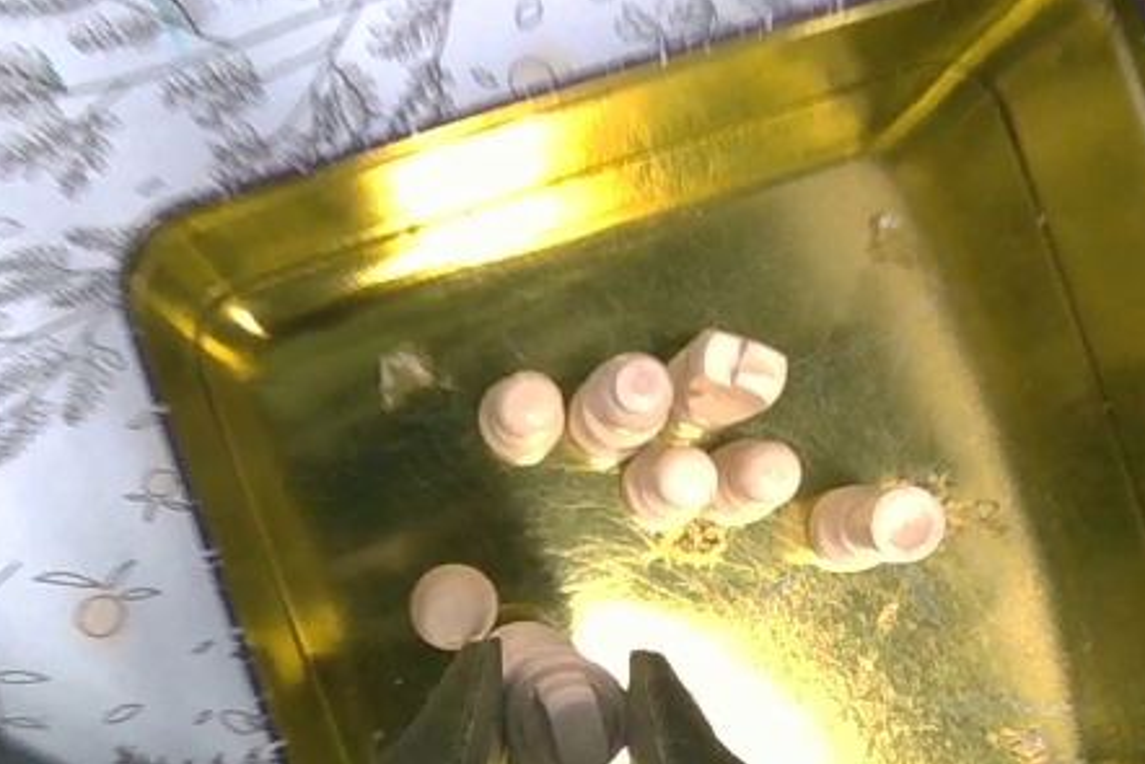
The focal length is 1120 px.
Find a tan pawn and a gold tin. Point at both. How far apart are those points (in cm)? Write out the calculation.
Tan pawn: at (519, 407), depth ≈ 20.3 cm
Gold tin: at (887, 187), depth ≈ 22.5 cm
Offset in the image plane ≈ 8.7 cm
Depth offset = 22.5 - 20.3 = 2.2 cm
Distance = √(offset in the image plane² + depth offset²) = √(8.7² + 2.2²) = 9.0 cm
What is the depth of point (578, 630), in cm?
21.9
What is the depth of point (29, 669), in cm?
21.1
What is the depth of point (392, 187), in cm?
17.9
